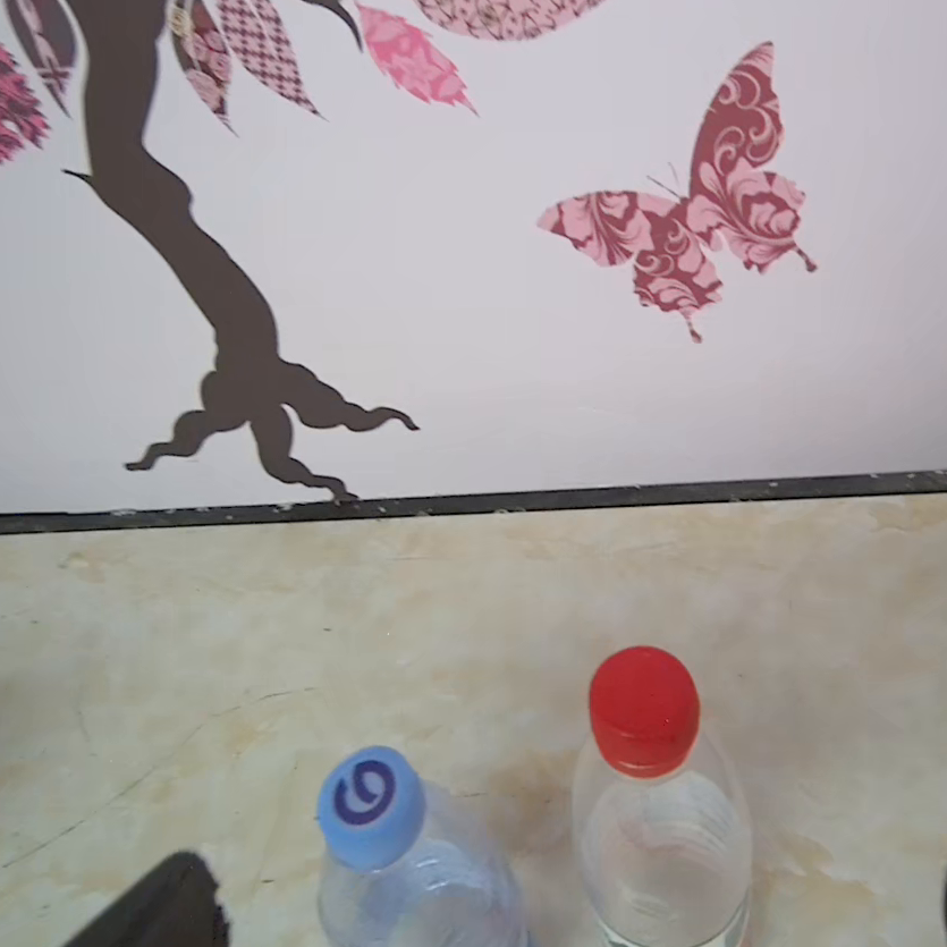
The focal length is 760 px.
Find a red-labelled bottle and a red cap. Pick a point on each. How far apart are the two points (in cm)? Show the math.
Red-labelled bottle: pixel (662, 895), depth: about 25.4 cm
Red cap: pixel (645, 708), depth: about 21.6 cm
Gap in the image plane: about 7.0 cm
Depth gap = 25.4 - 21.6 = 3.8 cm
Total distance = sqrt(gap in the image plane^2 + depth gap^2) = sqrt(7.0^2 + 3.8^2) = 8.0 cm
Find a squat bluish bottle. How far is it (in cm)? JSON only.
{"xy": [433, 943], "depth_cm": 25.5}
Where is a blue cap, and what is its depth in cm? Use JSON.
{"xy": [371, 804], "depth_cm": 23.7}
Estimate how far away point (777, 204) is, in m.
0.495
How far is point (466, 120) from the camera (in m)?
0.474
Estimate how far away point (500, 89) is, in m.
0.461
